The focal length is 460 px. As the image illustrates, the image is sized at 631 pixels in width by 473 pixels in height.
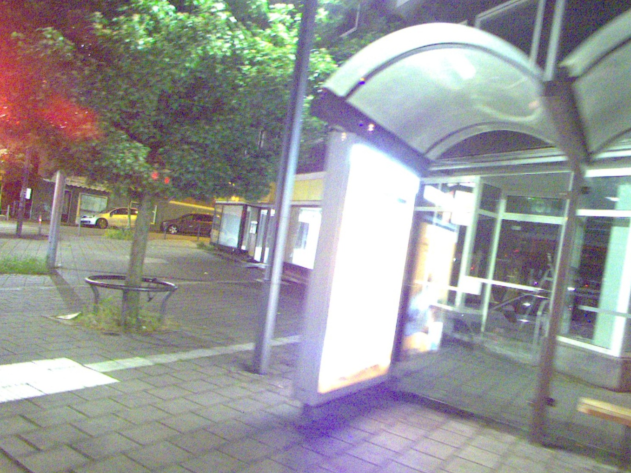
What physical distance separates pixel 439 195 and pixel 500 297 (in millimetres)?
6904

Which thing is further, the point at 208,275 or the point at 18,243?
the point at 18,243

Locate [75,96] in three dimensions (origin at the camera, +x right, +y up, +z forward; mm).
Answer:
(-2474, 1392, 5074)

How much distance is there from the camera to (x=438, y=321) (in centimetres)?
885

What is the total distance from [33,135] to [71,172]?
2.18ft

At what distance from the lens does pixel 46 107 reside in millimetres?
5156

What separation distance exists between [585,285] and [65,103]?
17.1 feet

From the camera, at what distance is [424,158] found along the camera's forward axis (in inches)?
179

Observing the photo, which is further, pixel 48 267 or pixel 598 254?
pixel 48 267

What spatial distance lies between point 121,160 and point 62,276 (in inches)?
254

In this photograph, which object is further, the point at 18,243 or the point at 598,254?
the point at 18,243

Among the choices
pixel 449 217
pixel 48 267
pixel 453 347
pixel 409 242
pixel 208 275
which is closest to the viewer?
pixel 409 242

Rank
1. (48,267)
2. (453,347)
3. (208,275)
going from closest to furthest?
(453,347) → (48,267) → (208,275)

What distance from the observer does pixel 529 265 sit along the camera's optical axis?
45.8 ft

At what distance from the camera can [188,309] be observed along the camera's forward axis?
27.4ft

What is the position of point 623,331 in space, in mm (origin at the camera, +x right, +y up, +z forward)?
(4203, -1251, 5875)

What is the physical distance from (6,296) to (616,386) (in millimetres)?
9378

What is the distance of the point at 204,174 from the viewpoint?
250 inches

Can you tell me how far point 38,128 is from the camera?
5695 mm

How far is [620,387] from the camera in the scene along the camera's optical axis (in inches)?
227

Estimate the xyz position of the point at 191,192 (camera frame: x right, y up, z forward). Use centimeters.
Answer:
(-173, 59, 666)

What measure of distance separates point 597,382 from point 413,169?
4.25 meters

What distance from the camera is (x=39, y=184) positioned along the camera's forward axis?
33.7m
